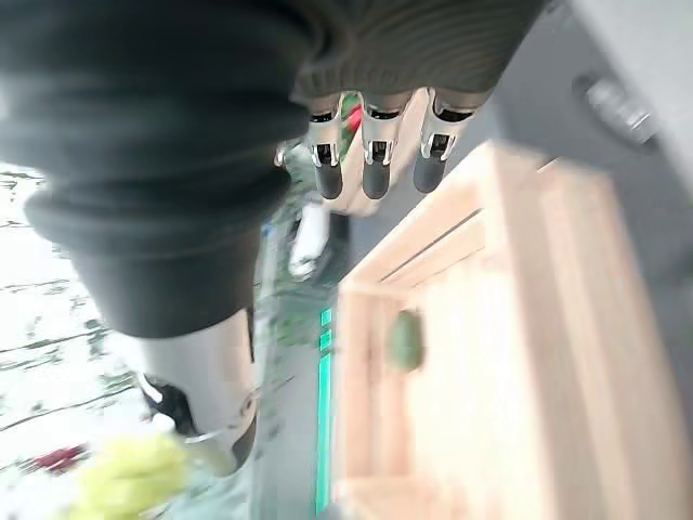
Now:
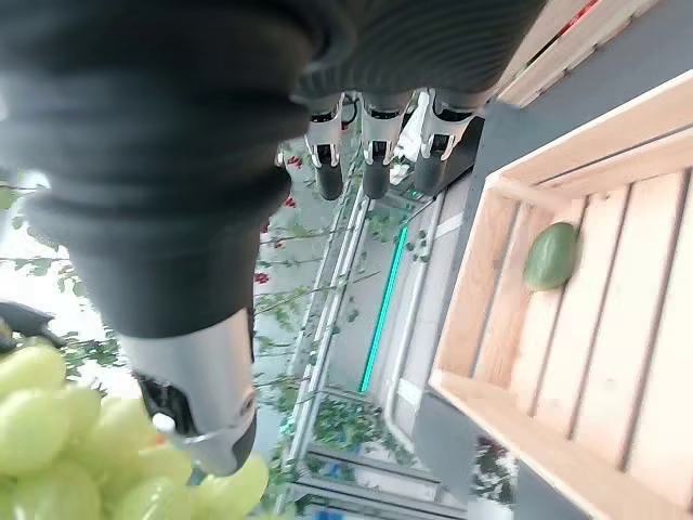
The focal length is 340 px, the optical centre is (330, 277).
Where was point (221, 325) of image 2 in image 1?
on the gripper
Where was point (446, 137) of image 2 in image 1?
on the gripper
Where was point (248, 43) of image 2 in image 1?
on the gripper
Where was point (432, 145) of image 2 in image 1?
on the gripper
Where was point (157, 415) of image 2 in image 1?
on the gripper
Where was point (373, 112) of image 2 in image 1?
on the gripper
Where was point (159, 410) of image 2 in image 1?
on the gripper
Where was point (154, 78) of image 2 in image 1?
on the gripper
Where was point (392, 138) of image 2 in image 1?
on the gripper
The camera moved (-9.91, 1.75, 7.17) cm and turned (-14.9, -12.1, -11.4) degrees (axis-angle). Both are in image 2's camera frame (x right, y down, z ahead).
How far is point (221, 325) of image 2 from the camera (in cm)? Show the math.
In image 1: it moves with the camera, so can't triangulate
Estimated depth ~ 6.9 cm
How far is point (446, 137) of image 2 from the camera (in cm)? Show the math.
In image 1: it moves with the camera, so can't triangulate
Estimated depth ~ 15.5 cm
